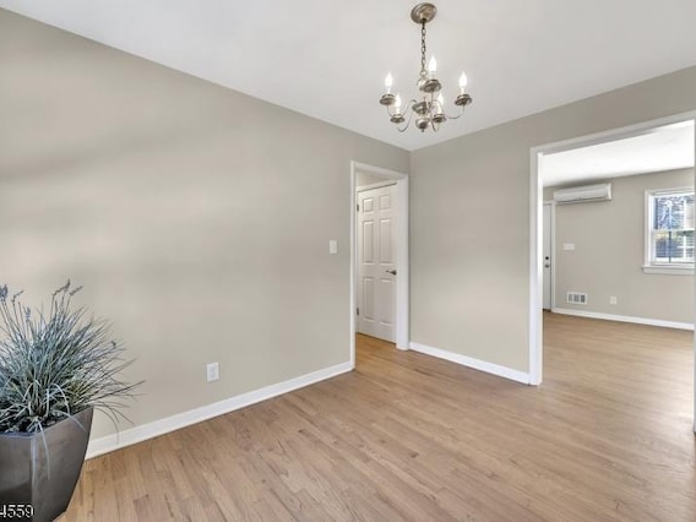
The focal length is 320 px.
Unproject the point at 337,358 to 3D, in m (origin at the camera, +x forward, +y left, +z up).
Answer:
(3.05, 0.09, -0.93)

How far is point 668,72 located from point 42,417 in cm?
388

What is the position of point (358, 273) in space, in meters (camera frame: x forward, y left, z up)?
(4.51, -0.16, -0.18)

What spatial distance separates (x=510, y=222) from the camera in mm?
2875

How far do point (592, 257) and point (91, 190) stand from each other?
6682mm

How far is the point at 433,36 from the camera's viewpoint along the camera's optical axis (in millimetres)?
1765

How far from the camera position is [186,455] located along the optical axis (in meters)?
1.88

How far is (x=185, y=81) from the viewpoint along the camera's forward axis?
2.19m

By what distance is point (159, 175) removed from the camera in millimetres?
2092

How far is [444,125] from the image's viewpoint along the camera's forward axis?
9.93 ft

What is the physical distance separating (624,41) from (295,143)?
2256 mm

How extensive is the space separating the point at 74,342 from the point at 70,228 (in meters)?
0.79

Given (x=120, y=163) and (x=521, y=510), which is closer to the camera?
(x=521, y=510)

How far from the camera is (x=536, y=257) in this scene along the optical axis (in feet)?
8.90

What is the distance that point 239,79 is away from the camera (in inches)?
89.0

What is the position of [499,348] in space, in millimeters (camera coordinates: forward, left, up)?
(2955, -1435, -829)

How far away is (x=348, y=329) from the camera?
314cm

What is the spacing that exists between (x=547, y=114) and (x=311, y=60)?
200cm

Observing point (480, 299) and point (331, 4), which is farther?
point (480, 299)

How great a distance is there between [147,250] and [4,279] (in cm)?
63

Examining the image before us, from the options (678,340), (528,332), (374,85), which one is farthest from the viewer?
(678,340)

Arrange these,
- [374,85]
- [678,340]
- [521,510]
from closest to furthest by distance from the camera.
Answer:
[521,510] < [374,85] < [678,340]
